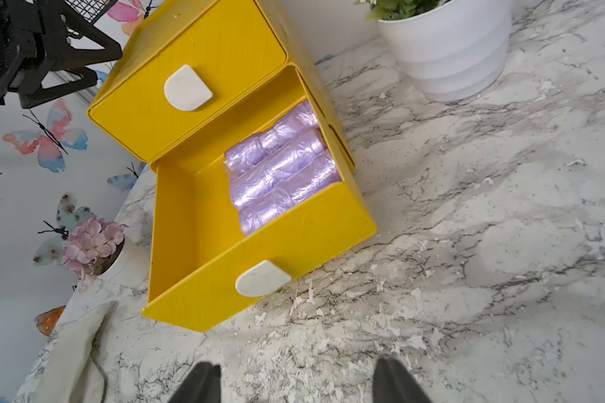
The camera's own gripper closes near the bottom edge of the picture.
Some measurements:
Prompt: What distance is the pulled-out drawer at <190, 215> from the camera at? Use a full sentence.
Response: Looking through the camera, the pulled-out drawer at <190, 215> is about 371 mm away.

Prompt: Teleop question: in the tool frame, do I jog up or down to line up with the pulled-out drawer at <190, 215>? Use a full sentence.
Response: For pointing at the pulled-out drawer at <190, 215>, the required vertical shift in the gripper frame is down.

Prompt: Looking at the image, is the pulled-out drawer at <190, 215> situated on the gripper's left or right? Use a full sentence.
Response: Relative to the end effector, the pulled-out drawer at <190, 215> falls on the left.

